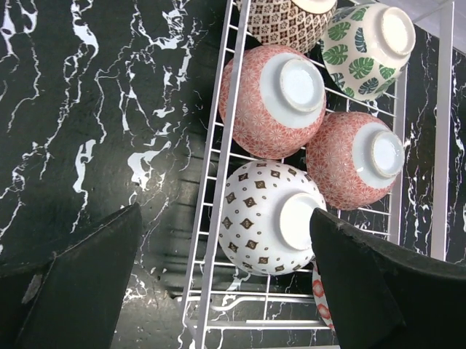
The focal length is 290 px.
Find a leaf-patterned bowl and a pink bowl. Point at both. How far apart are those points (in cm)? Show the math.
Leaf-patterned bowl: pixel (368, 41), depth ≈ 30.4 cm
Pink bowl: pixel (267, 107), depth ≈ 24.7 cm
Difference across the image ≈ 14.5 cm
Depth difference = 30.4 - 24.7 = 5.7 cm
Straight-line distance = sqrt(difference across the image^2 + depth difference^2) = sqrt(14.5^2 + 5.7^2) = 15.6 cm
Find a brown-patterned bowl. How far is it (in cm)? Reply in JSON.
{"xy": [293, 23], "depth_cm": 27.7}
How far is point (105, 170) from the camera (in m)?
0.28
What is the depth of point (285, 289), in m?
0.34
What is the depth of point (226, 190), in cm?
26.5
